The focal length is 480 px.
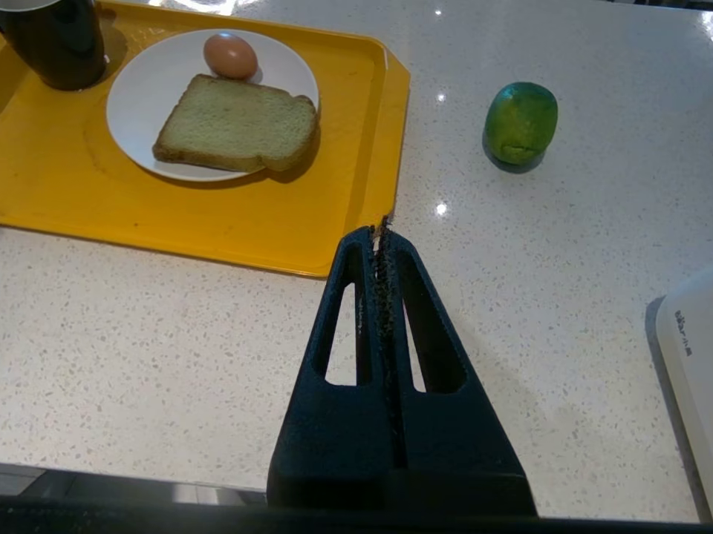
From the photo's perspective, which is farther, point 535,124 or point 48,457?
point 535,124

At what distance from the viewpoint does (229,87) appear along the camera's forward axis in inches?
17.88

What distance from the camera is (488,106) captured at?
50.7 centimetres

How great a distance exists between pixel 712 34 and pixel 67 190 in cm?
75.3

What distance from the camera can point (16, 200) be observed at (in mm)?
402

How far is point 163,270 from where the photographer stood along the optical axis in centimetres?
38.6

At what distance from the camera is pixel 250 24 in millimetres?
517

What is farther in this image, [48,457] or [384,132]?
[384,132]

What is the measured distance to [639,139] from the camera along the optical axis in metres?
0.507

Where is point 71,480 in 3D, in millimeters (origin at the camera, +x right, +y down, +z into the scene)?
(-196, 147, 311)

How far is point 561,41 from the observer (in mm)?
570

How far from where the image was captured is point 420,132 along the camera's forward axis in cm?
48.2

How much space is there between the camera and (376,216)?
39.6 cm

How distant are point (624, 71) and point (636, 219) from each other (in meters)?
0.208

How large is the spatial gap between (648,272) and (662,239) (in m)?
0.042

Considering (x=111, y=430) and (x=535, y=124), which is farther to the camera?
(x=535, y=124)

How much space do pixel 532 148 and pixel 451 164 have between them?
0.237 feet

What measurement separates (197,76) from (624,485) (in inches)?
19.83

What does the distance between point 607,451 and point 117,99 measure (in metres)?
0.522

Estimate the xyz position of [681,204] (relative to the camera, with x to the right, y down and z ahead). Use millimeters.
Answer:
(311, -60, 473)

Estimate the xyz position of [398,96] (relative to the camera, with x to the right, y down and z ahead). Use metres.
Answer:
(0.039, -0.165, 0.463)
